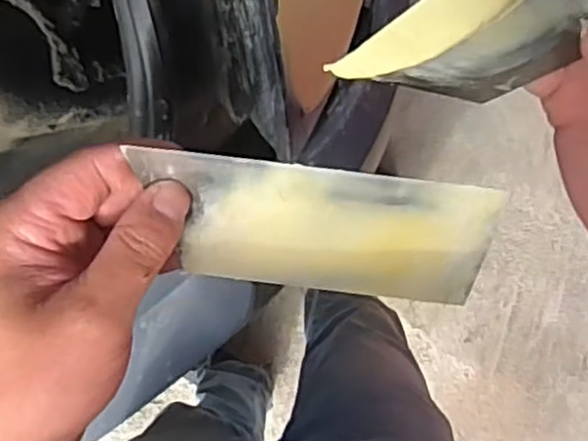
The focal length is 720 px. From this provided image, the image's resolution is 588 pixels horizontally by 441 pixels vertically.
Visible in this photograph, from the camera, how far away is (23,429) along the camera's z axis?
25.0 centimetres

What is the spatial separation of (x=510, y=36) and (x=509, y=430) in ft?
4.620

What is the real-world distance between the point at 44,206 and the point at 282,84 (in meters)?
0.177

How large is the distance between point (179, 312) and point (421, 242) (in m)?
0.532

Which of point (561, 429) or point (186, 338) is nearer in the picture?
point (186, 338)

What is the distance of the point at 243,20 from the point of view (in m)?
0.395

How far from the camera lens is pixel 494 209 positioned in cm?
26.7

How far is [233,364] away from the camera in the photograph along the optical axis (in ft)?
4.276

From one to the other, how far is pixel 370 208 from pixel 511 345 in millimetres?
1338

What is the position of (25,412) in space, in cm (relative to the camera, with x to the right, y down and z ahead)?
(-9.1, 6.5, 24.8)

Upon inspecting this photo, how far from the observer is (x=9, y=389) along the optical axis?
248mm

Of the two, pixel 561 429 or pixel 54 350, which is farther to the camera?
pixel 561 429

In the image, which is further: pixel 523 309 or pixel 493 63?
pixel 523 309

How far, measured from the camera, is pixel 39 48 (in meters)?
0.533

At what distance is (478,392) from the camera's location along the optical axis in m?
1.507

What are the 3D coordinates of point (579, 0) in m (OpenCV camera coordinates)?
(0.090, -0.069, 0.226)

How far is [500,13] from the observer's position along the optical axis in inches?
9.14

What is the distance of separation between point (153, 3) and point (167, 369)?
1.628 ft

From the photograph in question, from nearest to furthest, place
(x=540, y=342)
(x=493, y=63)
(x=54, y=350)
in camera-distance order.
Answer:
(x=54, y=350) < (x=493, y=63) < (x=540, y=342)

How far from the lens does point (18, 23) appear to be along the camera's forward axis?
1.715 ft

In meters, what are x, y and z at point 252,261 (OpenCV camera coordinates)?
(-0.018, 0.018, 0.306)

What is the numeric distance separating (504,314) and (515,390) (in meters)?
0.162

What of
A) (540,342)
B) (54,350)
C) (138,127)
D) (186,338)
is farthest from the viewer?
(540,342)
